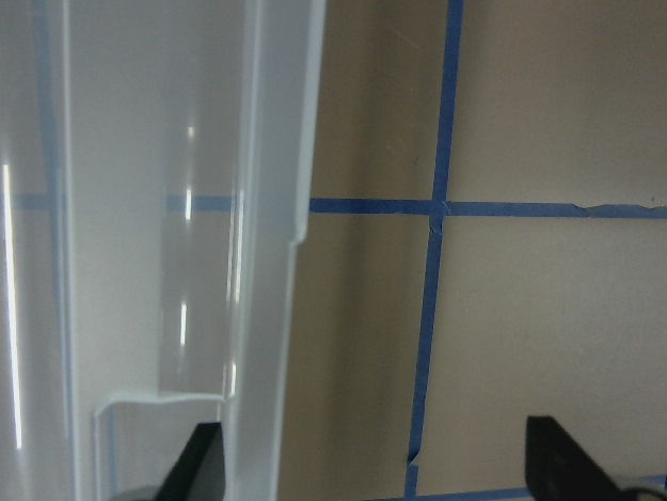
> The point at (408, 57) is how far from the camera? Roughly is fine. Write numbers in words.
three hundred fourteen millimetres
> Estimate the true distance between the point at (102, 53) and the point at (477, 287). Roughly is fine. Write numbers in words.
two hundred eighty-seven millimetres
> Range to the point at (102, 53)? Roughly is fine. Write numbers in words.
two hundred eighty-nine millimetres
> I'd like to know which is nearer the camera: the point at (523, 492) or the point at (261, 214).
the point at (261, 214)
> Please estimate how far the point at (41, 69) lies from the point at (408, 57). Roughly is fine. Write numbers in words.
two hundred nineteen millimetres
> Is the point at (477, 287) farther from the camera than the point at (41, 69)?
yes
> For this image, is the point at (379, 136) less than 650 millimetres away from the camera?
yes
